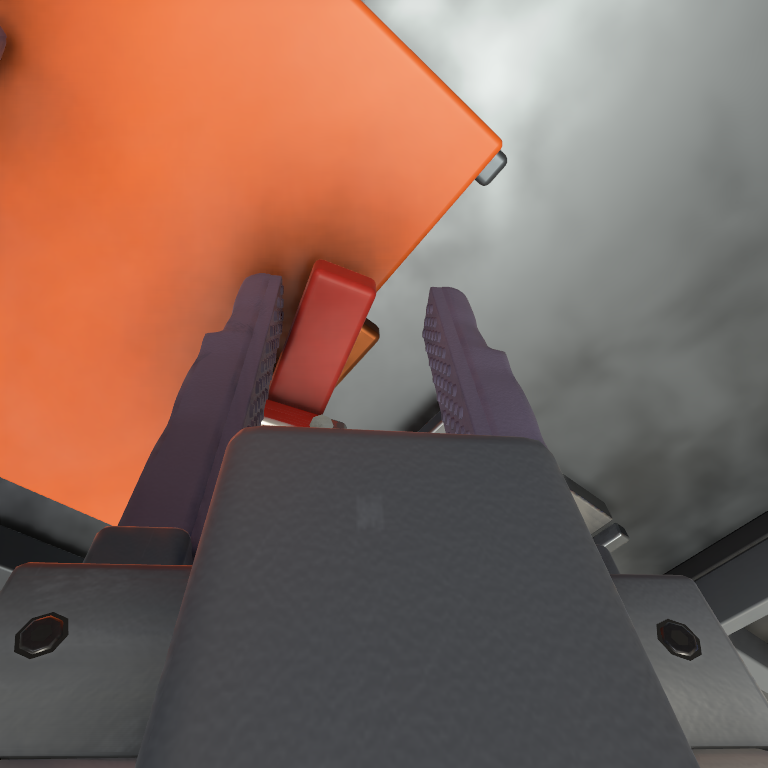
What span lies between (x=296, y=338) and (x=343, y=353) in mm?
14

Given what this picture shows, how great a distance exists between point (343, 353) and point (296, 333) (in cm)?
1.4

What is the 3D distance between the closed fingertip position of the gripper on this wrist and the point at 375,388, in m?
0.120

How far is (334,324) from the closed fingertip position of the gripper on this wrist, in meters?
0.020

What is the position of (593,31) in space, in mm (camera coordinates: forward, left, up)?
(200, -77, 130)

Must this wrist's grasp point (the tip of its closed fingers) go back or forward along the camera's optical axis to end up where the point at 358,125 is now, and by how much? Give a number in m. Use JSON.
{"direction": "back", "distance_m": 0.028}

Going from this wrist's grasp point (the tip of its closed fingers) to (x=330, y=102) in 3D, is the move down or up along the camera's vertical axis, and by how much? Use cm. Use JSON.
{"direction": "up", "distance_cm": 4.6}

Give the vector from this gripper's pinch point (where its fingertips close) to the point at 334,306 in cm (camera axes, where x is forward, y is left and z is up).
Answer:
(-2.1, 0.4, -0.3)

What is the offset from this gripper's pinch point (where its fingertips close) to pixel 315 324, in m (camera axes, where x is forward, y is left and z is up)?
(-0.018, 0.010, -0.008)

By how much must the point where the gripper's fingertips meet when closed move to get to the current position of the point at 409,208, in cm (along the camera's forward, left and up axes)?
(-1.6, -1.6, 2.5)

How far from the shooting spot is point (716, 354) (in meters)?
0.281

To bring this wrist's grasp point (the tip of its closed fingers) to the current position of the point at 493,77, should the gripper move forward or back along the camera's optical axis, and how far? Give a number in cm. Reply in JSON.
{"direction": "forward", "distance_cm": 4.0}

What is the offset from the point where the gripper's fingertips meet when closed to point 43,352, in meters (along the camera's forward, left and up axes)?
(0.004, 0.099, -0.014)

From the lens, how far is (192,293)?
0.162 metres

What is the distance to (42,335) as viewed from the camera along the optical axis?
168mm

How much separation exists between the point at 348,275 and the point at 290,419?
4.5 centimetres

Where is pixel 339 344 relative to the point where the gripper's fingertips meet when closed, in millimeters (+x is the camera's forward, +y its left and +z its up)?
(-15, 4, -13)

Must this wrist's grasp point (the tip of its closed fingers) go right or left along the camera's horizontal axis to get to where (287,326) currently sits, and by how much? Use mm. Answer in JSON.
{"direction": "left", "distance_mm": 21}

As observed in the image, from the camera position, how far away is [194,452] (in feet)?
0.301

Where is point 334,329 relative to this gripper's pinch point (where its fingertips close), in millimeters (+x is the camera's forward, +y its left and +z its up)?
(-17, 5, -9)
